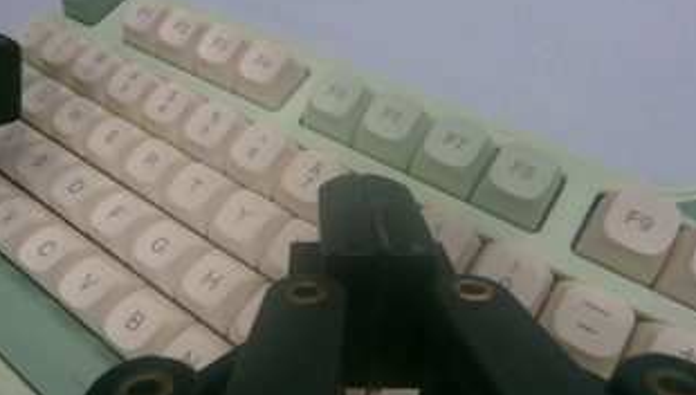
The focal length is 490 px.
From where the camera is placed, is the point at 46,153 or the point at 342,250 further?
the point at 46,153

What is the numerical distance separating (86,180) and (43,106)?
0.041 m

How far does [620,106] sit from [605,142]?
0.064 feet

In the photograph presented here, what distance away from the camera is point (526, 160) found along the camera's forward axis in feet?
0.414

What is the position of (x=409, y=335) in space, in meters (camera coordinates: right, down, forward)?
(0.010, 0.022, 0.076)

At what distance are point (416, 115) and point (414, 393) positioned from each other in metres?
0.073

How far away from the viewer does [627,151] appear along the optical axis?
0.576 feet

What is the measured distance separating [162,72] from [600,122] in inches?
6.26

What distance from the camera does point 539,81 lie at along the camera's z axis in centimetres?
19.8

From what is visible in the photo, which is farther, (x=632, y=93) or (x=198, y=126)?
(x=632, y=93)

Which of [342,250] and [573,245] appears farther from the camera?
[573,245]

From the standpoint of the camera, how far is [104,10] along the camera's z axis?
193 millimetres

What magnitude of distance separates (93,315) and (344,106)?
8.8cm

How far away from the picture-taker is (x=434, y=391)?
7.3 cm

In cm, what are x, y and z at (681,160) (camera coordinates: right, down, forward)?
(11.3, -1.2, 17.2)

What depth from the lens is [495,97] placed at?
19.4cm

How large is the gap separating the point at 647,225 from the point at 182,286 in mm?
112

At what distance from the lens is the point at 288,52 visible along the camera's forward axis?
156 mm

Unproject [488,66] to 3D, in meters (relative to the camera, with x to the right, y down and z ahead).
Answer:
(0.057, -0.053, 0.205)

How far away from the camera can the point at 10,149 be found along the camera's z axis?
0.153m

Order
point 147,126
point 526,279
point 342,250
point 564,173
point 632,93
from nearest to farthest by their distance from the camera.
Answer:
point 342,250, point 526,279, point 564,173, point 147,126, point 632,93

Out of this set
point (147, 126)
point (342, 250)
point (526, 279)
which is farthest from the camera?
point (147, 126)

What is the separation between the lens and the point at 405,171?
0.457 ft
